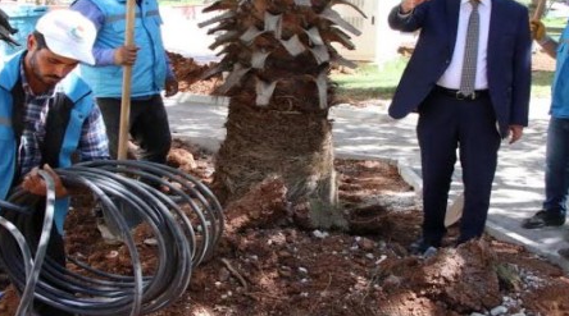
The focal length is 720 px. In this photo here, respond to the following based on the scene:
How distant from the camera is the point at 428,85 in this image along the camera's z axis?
4.25 metres

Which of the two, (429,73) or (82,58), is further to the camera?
(429,73)

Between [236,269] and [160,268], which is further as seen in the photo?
[236,269]

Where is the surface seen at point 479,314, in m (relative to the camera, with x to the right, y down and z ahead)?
(1.04, 0.83, 3.84)

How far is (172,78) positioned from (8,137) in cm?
238

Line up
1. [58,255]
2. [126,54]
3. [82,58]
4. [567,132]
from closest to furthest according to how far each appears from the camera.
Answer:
[82,58]
[58,255]
[126,54]
[567,132]

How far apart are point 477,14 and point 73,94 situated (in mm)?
2374

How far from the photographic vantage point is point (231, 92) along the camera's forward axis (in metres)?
4.65

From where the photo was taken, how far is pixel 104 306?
2984mm

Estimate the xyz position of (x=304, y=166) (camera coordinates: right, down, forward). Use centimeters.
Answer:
(13, 6, 467)

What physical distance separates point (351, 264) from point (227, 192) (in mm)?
1084

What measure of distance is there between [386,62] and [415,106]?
439 inches

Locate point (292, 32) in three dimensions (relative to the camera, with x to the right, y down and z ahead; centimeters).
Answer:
(5, -80, 457)

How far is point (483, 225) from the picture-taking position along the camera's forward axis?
460 centimetres

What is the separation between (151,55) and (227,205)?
46.3 inches

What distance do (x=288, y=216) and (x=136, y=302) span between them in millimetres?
1863

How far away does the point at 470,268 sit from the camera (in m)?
3.96

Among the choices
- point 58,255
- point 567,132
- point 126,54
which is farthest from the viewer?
point 567,132

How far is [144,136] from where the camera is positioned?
16.7 feet

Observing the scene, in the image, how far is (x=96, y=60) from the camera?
4.44 metres

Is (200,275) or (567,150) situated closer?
(200,275)

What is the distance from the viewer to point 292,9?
14.8 ft

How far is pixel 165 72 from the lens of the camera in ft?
16.8
